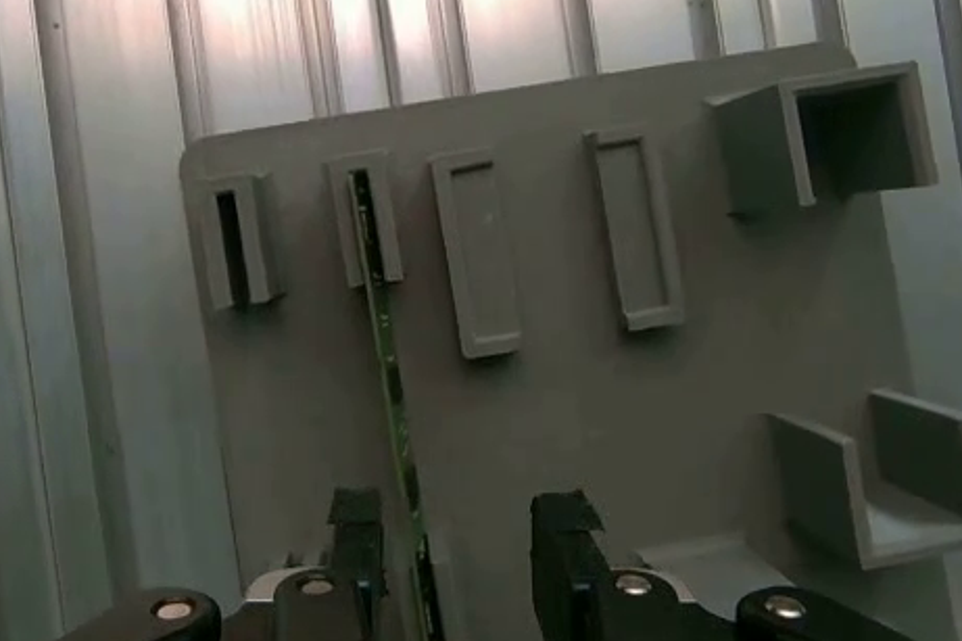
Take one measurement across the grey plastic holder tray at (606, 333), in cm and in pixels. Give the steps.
Actual span ≈ 20.4 cm
Edges: (226, 445), (901, 344)
Span in the image = √((901 − 226)² + (445 − 344)²) = 683 px
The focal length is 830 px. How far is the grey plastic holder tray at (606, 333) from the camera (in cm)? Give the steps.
Distance = focal length × actual span ÷ span in the image = 830 × 20.4 ÷ 683 = 24.8 cm
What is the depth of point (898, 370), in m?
0.25
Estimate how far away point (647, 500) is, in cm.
24.3
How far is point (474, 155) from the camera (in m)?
0.23
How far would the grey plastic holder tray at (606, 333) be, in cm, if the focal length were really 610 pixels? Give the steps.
Distance = focal length × actual span ÷ span in the image = 610 × 20.4 ÷ 683 = 18.2 cm
